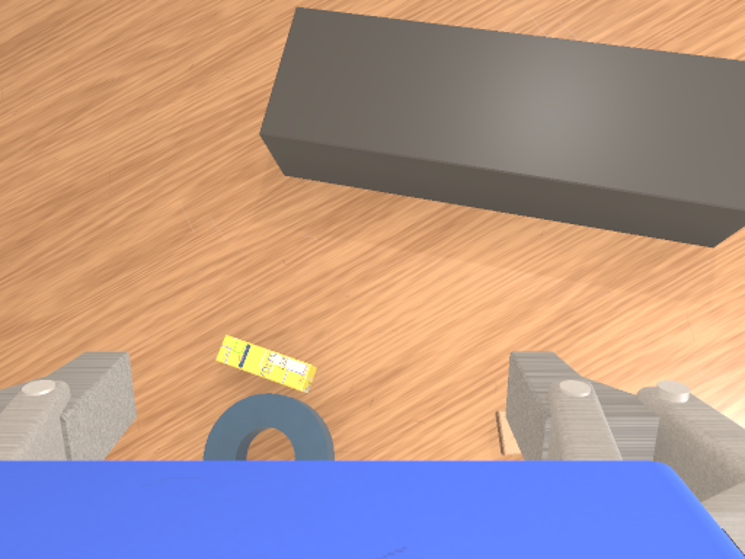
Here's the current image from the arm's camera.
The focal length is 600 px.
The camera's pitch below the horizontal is 74 deg.
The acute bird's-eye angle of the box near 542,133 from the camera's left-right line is 13 deg.
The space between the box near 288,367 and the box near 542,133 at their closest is 0.11 meters.
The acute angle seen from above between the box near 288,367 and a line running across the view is 19 deg.
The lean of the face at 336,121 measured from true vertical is 90 deg.
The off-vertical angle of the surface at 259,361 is 90 deg.
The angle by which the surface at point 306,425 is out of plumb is 90 deg.
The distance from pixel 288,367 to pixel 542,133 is 0.18 meters.
